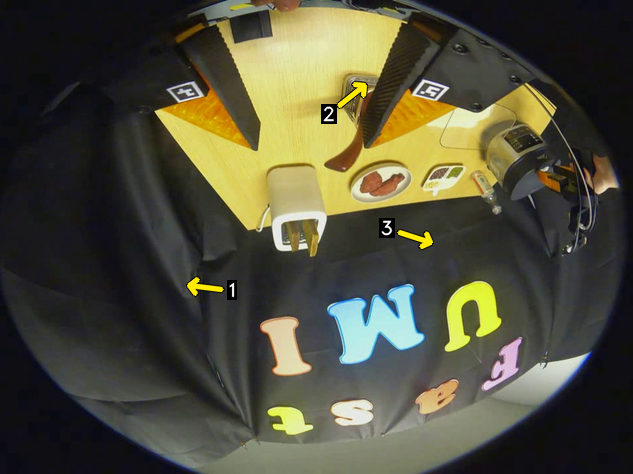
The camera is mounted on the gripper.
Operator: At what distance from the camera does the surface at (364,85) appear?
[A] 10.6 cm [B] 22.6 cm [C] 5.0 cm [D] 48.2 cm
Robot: [B]
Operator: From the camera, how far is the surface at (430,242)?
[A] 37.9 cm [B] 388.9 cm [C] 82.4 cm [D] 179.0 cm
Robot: [C]
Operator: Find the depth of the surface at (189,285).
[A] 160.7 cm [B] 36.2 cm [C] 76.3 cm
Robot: [C]
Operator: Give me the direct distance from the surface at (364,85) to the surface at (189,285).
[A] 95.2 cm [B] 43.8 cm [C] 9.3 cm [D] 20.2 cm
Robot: [A]
